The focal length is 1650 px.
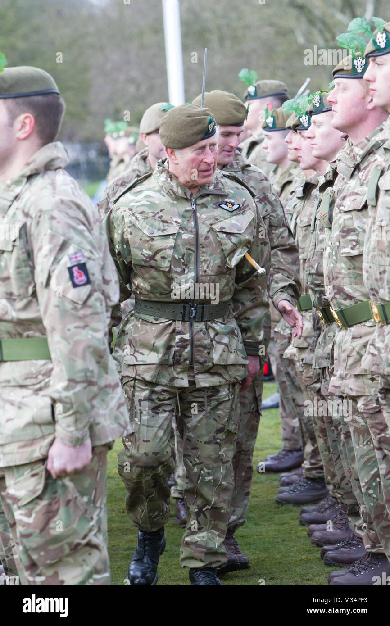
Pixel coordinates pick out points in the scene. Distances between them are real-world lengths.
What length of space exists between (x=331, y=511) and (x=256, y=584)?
198 cm

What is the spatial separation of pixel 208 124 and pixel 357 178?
0.85m

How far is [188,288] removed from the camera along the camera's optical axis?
8227 millimetres

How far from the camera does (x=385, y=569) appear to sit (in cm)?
859

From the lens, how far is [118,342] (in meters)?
8.73

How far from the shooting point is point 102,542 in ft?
19.7

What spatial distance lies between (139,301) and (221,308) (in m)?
0.44

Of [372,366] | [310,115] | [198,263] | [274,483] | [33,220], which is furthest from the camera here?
[274,483]

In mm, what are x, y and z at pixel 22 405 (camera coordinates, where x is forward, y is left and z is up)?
(5785, 605, -323)

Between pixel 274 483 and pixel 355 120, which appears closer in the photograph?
pixel 355 120

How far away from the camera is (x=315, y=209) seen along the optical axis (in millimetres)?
10094

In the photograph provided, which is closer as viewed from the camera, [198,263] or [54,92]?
[54,92]

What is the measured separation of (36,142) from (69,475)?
3.99 feet

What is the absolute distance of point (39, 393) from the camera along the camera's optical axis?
5773mm

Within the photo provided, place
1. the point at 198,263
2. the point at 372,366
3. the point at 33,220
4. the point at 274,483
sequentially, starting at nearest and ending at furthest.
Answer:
the point at 33,220, the point at 372,366, the point at 198,263, the point at 274,483

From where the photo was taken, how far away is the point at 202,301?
8.36 m

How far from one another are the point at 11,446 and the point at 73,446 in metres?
0.27

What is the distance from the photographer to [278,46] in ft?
209

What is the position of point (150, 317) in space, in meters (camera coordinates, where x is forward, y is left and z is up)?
(8.44, 0.23, -0.02)

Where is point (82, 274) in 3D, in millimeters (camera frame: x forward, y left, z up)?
(5598, 383, 132)

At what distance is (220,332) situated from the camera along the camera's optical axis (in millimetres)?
8414

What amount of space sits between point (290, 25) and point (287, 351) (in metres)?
51.2
